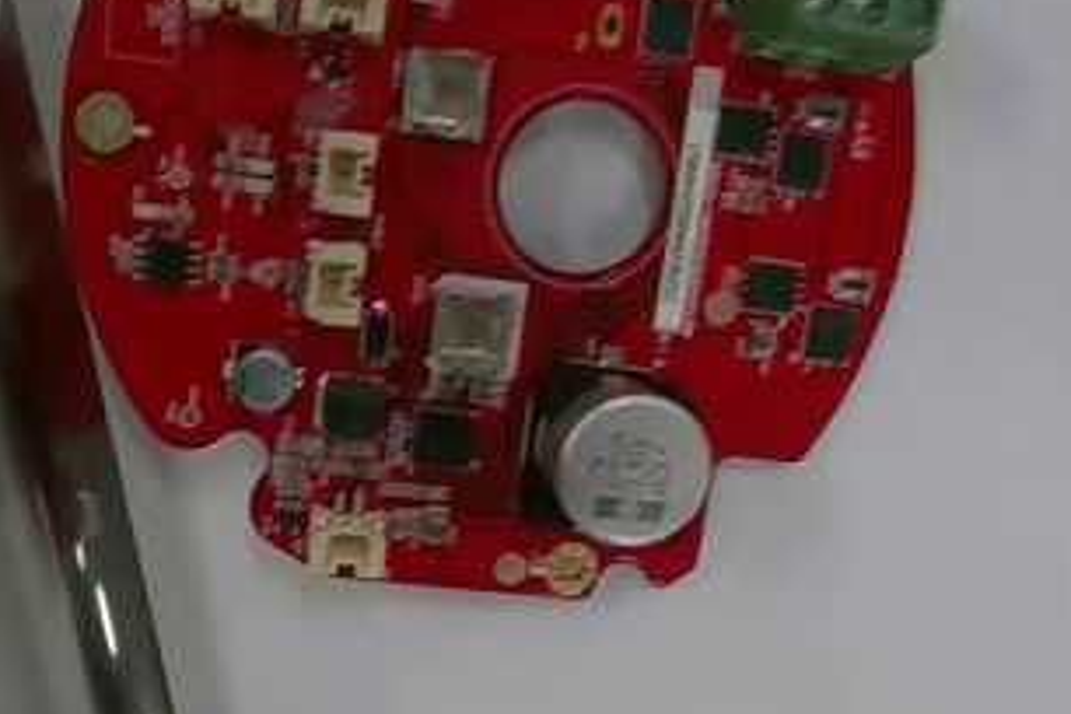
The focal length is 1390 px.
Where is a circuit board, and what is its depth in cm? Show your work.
Location: (285, 134)
Endpoints: (67, 73), (904, 220)
Span in the image = sqrt((904 - 67)^2 + (220 - 73)^2) = 850 px
Real span ≈ 9.1 cm
Distance from the camera = focal length * real span / span in the image = 1390 * 9.1 / 850 = 14.9 cm
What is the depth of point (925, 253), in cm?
15.5
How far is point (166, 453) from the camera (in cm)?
16.3
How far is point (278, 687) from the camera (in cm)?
16.9
